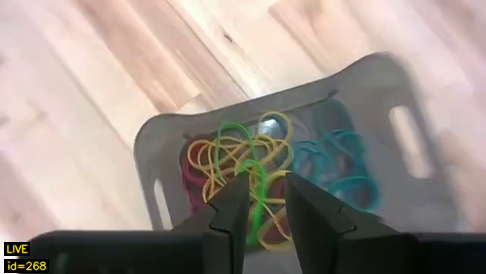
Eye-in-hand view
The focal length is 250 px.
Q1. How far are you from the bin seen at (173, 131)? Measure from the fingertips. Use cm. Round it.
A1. 16

